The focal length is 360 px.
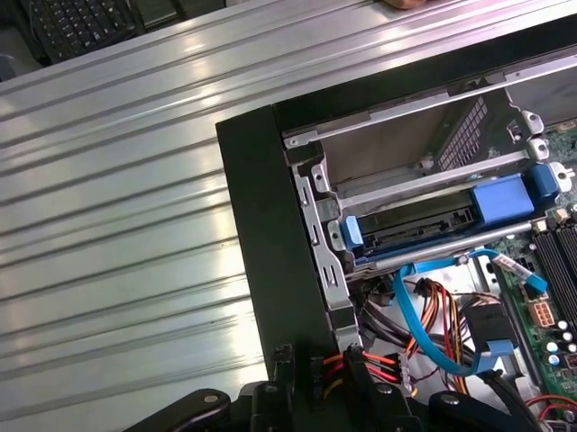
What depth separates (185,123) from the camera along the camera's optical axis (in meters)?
0.423

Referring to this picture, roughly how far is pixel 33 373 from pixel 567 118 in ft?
1.983

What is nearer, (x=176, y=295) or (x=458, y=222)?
(x=458, y=222)

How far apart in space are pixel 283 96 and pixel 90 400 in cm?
38.6

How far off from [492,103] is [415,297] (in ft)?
0.597

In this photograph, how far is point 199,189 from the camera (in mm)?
403

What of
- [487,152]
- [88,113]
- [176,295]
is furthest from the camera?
[88,113]

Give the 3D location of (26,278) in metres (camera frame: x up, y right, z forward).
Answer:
(-0.067, -0.302, 0.407)

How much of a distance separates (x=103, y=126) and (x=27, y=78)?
0.465ft

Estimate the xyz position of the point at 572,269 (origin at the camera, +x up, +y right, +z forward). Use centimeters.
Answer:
(-4.2, 24.5, 30.3)

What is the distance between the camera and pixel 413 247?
0.672ft

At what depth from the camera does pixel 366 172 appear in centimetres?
35.2

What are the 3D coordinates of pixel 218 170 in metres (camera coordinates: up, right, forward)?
(0.057, -0.079, 0.406)

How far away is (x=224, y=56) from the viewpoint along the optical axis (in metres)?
0.434

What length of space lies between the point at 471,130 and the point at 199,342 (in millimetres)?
311

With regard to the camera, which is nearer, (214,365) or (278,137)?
(278,137)

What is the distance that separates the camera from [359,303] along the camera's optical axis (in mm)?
278

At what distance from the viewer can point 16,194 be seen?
43.5 centimetres

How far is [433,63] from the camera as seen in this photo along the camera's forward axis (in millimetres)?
200

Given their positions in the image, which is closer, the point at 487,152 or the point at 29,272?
the point at 487,152

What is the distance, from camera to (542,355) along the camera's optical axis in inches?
11.70

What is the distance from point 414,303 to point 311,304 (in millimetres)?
186

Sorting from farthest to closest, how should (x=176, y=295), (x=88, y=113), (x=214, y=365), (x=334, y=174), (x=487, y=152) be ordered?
1. (x=88, y=113)
2. (x=176, y=295)
3. (x=214, y=365)
4. (x=334, y=174)
5. (x=487, y=152)
